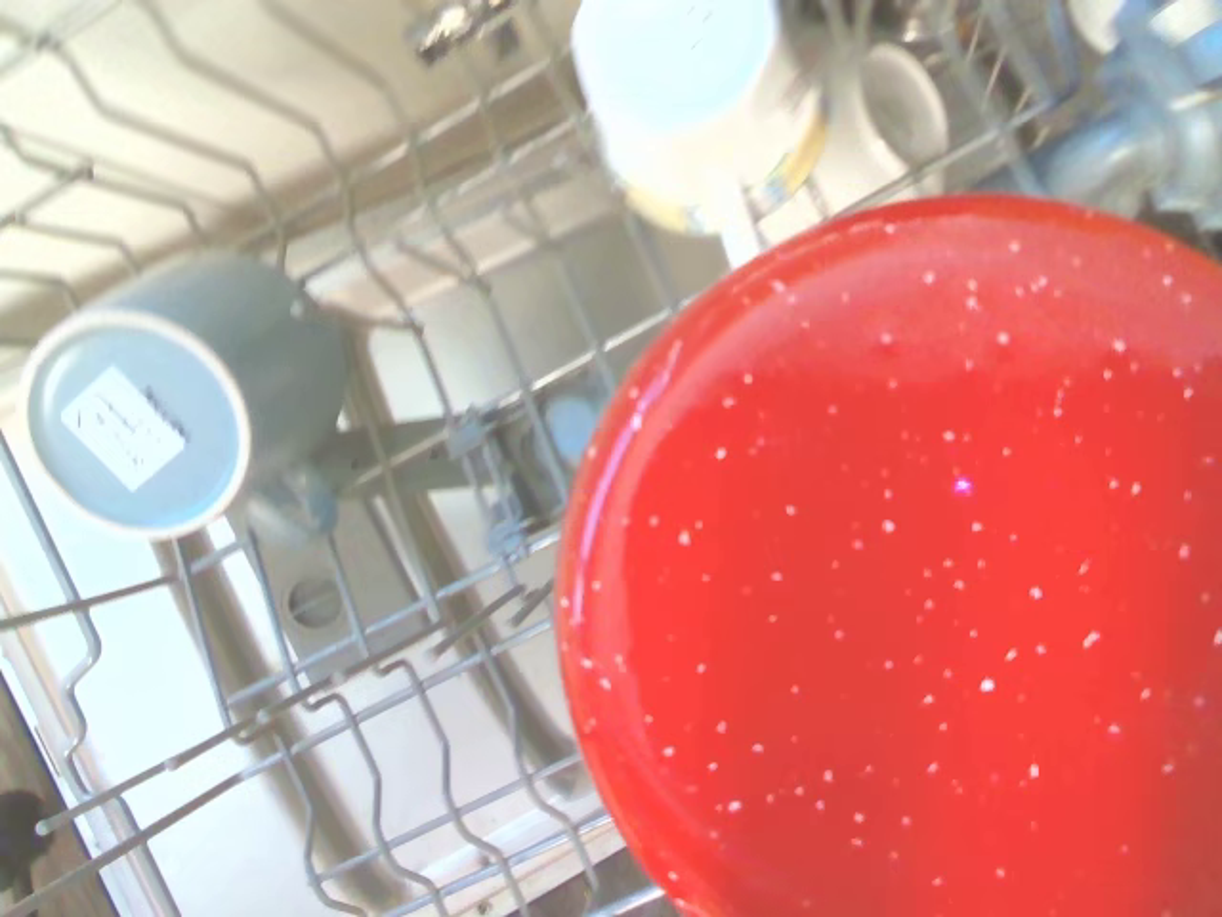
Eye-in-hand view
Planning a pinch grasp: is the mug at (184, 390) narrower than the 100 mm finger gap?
yes
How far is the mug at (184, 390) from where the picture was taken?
I'd say 0.374 m.
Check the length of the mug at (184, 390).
Probably 0.117 m.
